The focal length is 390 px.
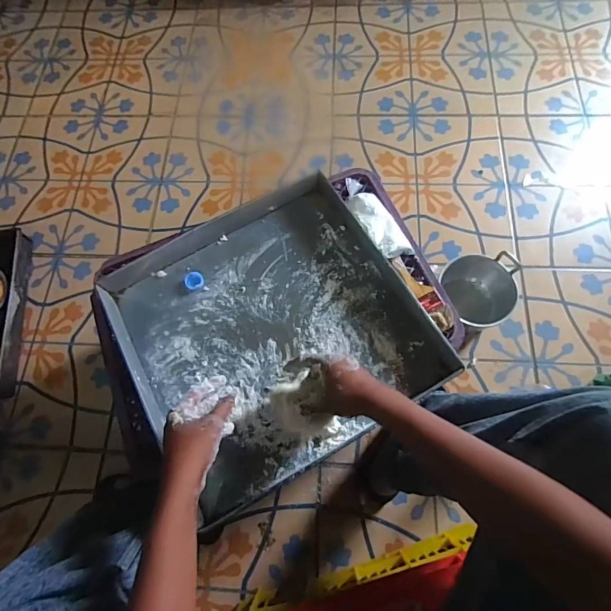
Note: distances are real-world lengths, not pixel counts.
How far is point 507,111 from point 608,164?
1.063ft

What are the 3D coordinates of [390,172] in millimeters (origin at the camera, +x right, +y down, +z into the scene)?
(249, -389, 1129)

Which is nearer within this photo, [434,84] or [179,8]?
[434,84]

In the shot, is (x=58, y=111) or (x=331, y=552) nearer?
(x=331, y=552)

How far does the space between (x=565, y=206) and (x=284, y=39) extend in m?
1.055

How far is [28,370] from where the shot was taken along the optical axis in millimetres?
970

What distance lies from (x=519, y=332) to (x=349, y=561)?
2.143 ft

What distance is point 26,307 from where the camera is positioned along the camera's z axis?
1.003 metres

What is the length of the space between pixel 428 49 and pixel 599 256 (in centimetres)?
85.9

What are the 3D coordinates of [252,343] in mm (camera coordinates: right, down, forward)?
(-94, 67, 682)

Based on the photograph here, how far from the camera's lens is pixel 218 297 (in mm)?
715

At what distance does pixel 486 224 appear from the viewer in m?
1.065

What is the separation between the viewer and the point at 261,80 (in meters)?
1.305

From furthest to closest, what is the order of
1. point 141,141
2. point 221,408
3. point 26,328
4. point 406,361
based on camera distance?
point 141,141 > point 26,328 > point 406,361 > point 221,408

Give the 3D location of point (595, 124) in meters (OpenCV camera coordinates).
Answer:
(0.885, -0.552, 1.180)

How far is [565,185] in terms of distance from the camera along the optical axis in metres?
1.093

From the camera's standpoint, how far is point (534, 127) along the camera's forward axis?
117.9 centimetres

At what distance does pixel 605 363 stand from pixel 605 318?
0.113 metres

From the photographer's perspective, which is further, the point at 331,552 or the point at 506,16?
the point at 506,16

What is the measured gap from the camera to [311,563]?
2.630ft

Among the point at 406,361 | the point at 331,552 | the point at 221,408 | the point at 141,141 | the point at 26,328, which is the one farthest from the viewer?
the point at 141,141

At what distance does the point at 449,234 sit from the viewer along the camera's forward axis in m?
1.046

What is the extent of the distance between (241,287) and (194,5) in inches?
51.36
